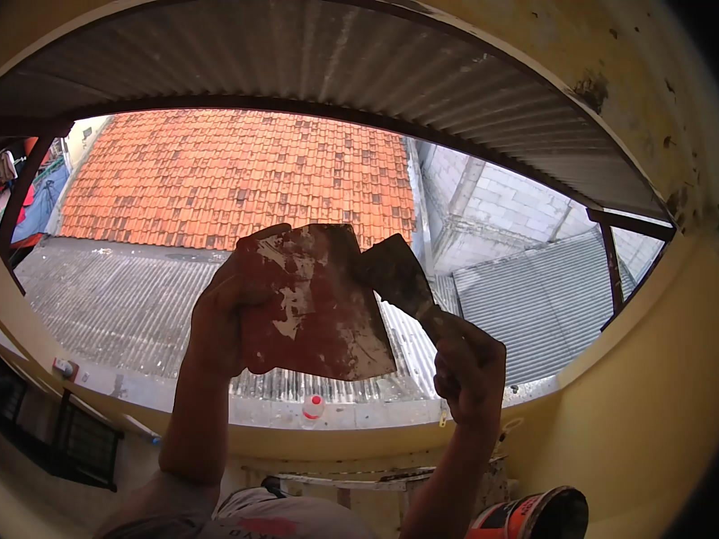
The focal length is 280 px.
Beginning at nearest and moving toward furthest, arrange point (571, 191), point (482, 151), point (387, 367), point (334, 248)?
point (387, 367)
point (334, 248)
point (482, 151)
point (571, 191)

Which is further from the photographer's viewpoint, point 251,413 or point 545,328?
point 545,328

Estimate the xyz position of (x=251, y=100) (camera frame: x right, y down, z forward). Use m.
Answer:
(-0.433, -0.709, 0.939)

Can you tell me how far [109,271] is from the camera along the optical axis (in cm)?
263.0

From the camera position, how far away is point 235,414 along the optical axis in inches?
41.03

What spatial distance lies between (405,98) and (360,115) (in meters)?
0.30

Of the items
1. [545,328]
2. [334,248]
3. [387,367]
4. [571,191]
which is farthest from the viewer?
[545,328]

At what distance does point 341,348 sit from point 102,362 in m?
2.98

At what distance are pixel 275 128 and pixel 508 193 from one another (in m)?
4.42

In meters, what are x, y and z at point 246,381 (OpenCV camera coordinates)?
(-0.956, 0.975, 2.123)

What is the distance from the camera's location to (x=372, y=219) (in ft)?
15.08

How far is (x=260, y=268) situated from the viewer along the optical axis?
25.3cm

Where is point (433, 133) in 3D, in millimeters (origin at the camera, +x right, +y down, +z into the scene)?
(351, -618, 1133)

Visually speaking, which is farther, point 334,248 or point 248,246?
point 334,248

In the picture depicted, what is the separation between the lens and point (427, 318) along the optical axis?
0.29 metres

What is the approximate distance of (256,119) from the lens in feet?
15.41

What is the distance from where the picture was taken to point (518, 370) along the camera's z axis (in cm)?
368.0

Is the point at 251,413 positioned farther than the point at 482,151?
No

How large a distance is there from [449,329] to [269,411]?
1.10 m

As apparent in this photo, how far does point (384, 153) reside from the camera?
5.08 metres

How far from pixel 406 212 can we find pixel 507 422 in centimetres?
386.9

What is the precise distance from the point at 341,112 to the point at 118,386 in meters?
1.66

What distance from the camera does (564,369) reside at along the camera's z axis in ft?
4.72
